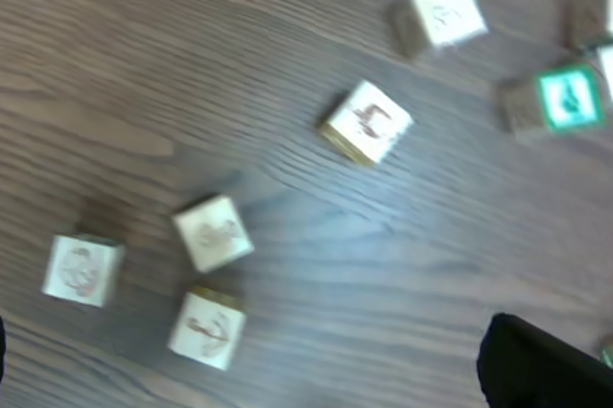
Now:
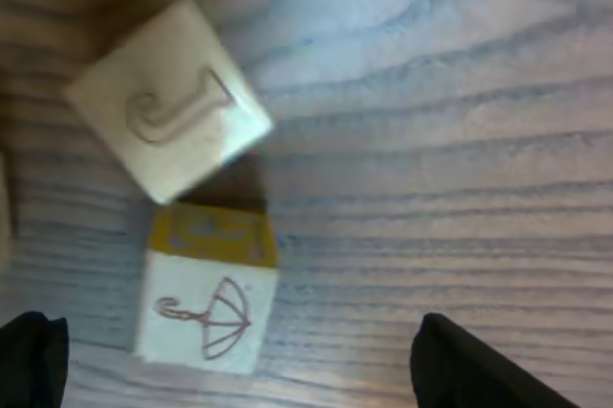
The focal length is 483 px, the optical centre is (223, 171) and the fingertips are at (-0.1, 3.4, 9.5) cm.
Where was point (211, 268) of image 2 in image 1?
[215, 307]
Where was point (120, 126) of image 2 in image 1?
[193, 236]
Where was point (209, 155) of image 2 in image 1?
[225, 255]
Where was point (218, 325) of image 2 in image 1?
[213, 337]
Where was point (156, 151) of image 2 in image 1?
[204, 248]
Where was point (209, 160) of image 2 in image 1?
[224, 256]
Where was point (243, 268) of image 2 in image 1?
[230, 309]
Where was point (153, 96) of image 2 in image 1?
[208, 226]
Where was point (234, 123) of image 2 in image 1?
[237, 243]
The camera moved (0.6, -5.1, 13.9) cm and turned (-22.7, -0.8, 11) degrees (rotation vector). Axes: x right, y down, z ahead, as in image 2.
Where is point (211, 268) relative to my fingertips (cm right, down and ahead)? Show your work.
In image 1: (215, 307)
Lens distortion: small
Corrected for the turn = (215, 307) rotated by (22.7, 0.8, -11) degrees = (229, 111)
Disparity in y = 111 - 268 = -157 px
Pixels from centre = 111 - 171 = -60 px
Depth = (focal length · move down - pixels from centre · move ahead) / disparity = (483 · (-5.1) - (-60) · 13.9) / (-157) = (-2463.3 - (-834)) / (-157) = -1629.3 / (-157) = 10.4 cm
Right of the camera = (x - centre x) · depth / focal length = (211 - 223) · 10.4 / 483 = -0.3 cm
Down from the camera = (y - centre y) · depth / focal length = (268 - 171) · 10.4 / 483 = 2.1 cm
Offset = (right, down, depth) - fingertips = (-0.3, 2.1, 10.4) - (-0.1, 3.4, 9.5) = (-0.2, -1.3, 0.9) cm
Would closing now pinch that exact spot? maybe
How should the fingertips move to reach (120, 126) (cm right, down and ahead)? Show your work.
In image 1: (193, 236)
Lens distortion: small
Corrected for the turn = (193, 236) rotated by (22.7, 0.8, -11) degrees = (194, 47)
Disparity in y = 47 - 126 = -79 px
Pixels from centre = 47 - 171 = -124 px
Depth = (focal length · move down - pixels from centre · move ahead) / disparity = (483 · (-5.1) - (-124) · 13.9) / (-79) = (-2463.3 - (-1723.6)) / (-79) = -739.7 / (-79) = 9.4 cm
Right of the camera = (x - centre x) · depth / focal length = (120 - 223) · 9.4 / 483 = -2.0 cm
Down from the camera = (y - centre y) · depth / focal length = (126 - 171) · 9.4 / 483 = -0.9 cm
Offset = (right, down, depth) - fingertips = (-2.0, -0.9, 9.4) - (-0.1, 3.4, 9.5) = (-1.9, -4.3, -0.1) cm
Would closing now pinch that exact spot? no
